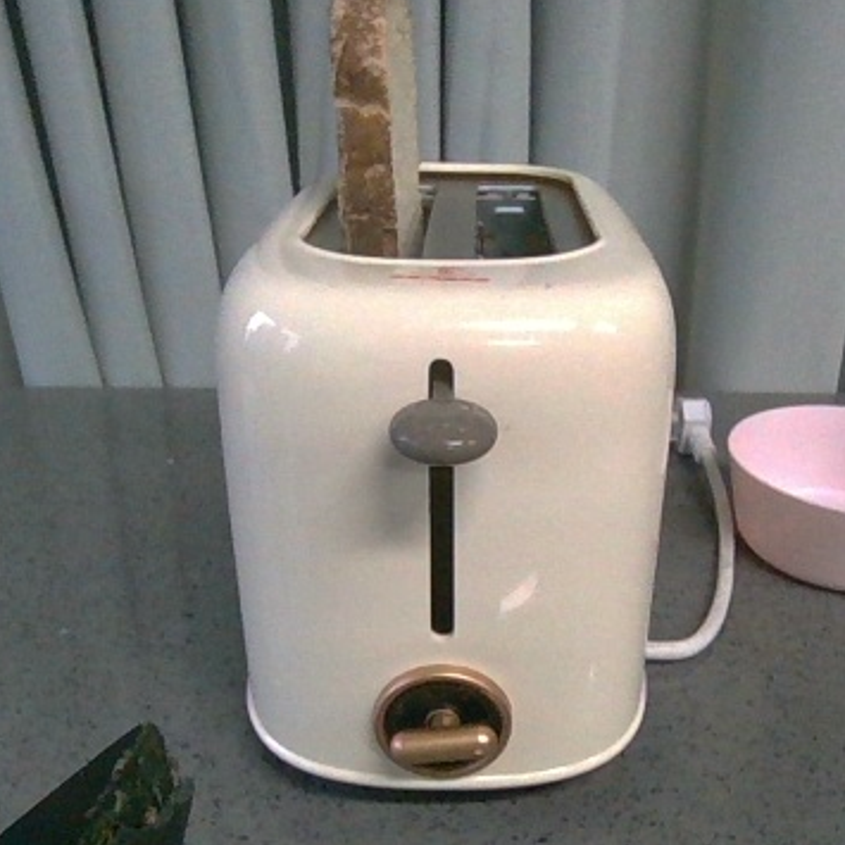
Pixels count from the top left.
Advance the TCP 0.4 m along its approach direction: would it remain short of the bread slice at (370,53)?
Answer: No
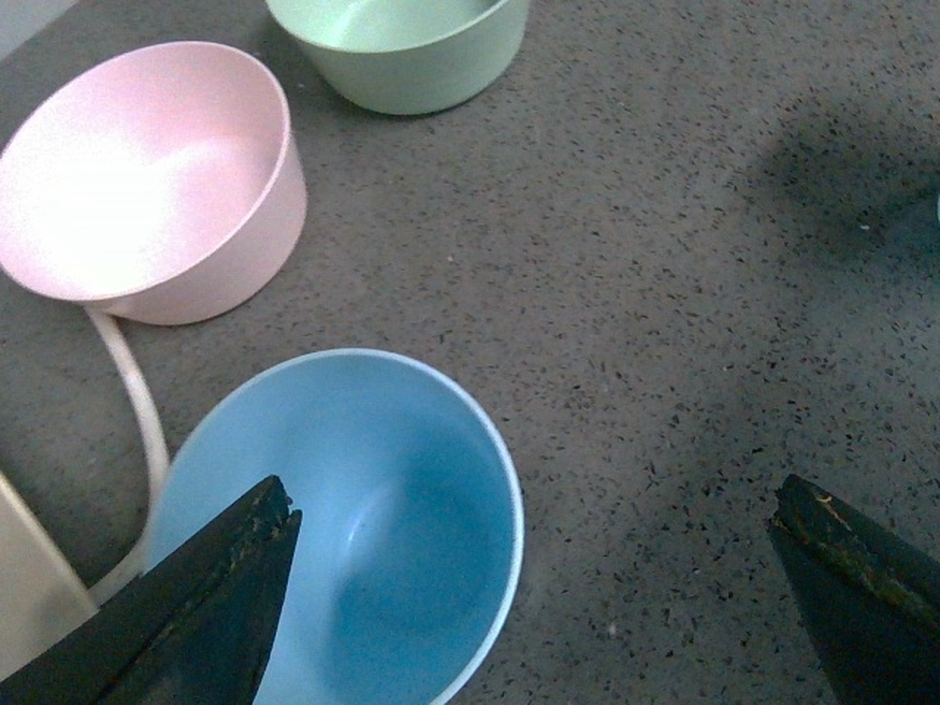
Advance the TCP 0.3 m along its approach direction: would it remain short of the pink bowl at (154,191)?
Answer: No
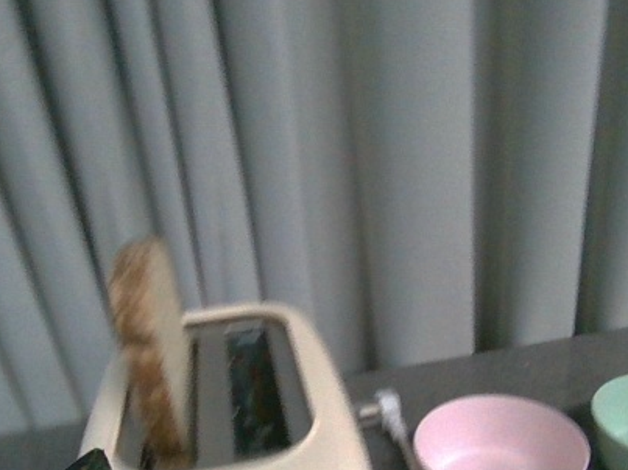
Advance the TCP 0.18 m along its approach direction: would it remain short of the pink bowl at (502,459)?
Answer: Yes
